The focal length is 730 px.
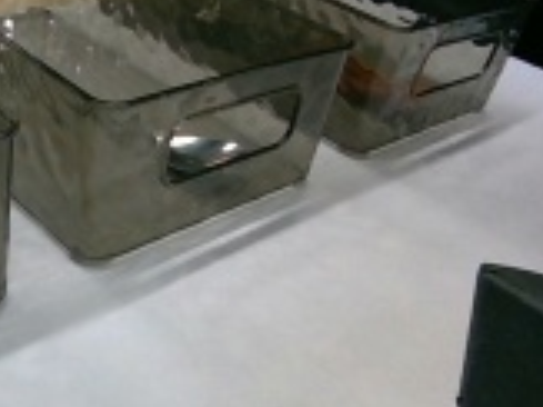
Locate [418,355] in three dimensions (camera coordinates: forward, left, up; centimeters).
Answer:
(30.2, -5.7, -6.1)

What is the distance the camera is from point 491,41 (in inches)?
18.66

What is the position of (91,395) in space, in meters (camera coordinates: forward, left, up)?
(0.240, 0.062, -0.066)

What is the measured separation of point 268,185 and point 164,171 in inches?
3.13

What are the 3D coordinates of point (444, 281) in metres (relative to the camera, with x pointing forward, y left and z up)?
(0.350, -0.077, -0.037)

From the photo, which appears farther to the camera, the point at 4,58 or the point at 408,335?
the point at 408,335

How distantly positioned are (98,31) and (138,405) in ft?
1.05

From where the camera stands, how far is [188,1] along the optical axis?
1.395 feet

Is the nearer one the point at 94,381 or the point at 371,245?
the point at 94,381

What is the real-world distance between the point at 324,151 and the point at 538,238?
0.12 meters

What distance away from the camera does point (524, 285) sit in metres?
0.10

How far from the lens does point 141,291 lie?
292 millimetres

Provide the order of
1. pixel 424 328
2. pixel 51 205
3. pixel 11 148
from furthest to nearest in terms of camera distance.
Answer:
pixel 424 328 → pixel 51 205 → pixel 11 148

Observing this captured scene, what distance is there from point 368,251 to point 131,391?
151mm

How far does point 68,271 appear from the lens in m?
0.29

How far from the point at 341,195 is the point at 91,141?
0.553 feet

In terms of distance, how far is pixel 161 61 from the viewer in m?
0.46

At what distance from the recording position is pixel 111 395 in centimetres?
24.2

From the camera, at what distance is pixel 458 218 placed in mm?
402

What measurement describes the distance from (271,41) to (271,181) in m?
0.08

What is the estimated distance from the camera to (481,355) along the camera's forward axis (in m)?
0.10

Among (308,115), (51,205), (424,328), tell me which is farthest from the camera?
(308,115)

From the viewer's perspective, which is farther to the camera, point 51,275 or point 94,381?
point 51,275
